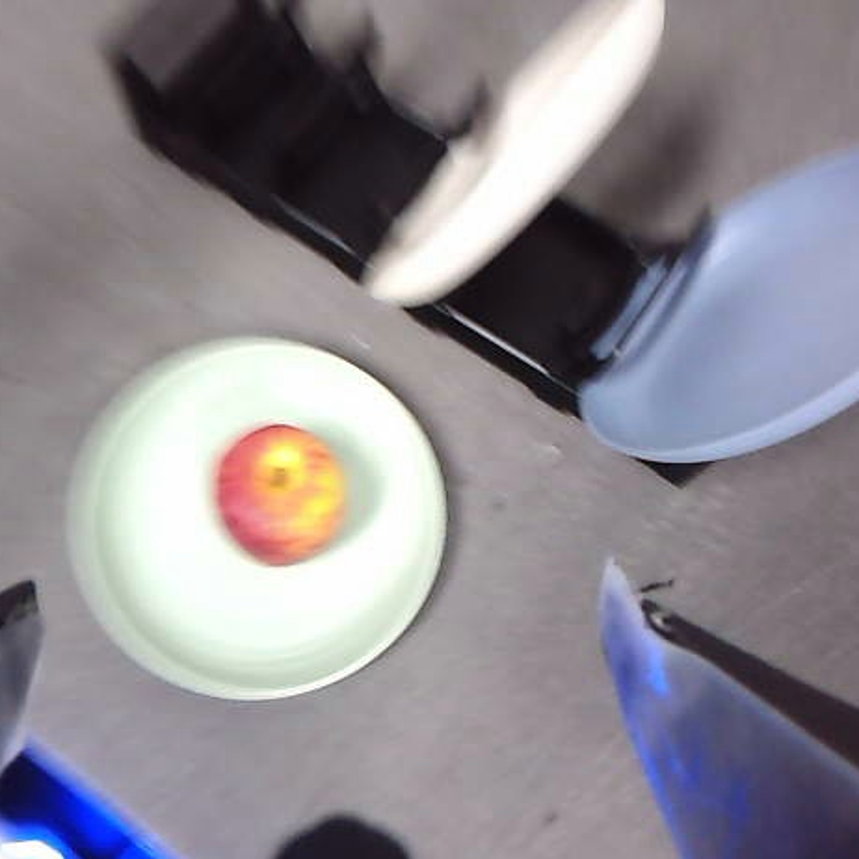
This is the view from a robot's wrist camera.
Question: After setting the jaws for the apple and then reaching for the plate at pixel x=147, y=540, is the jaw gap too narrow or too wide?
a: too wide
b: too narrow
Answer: b

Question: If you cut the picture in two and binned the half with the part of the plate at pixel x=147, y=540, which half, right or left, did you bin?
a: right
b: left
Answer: b

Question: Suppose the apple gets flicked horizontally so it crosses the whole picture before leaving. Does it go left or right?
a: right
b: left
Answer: a

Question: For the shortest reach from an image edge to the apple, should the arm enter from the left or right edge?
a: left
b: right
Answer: a

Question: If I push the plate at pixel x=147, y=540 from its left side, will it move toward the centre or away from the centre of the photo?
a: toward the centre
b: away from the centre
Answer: a

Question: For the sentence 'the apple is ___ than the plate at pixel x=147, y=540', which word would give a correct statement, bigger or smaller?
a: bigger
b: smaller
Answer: b

